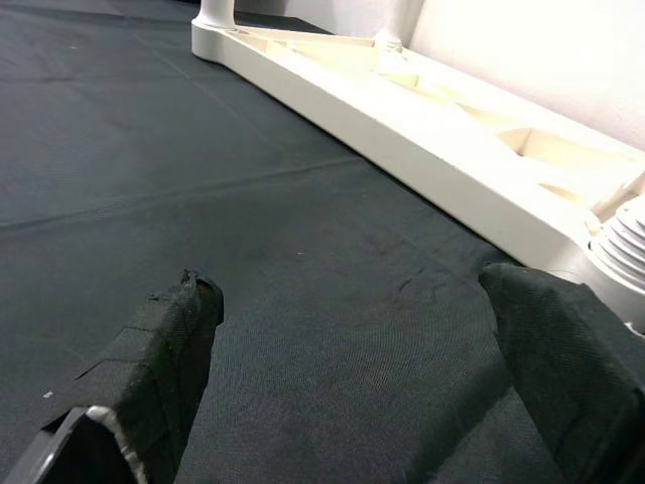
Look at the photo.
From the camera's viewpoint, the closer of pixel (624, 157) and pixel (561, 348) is pixel (561, 348).
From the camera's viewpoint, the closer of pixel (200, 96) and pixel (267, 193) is pixel (267, 193).
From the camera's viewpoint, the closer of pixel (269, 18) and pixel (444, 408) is pixel (444, 408).
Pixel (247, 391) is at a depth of 17.1 cm.
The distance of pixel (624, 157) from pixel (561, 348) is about 50.5 cm.
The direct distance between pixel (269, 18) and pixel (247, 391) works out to 79.0 cm.
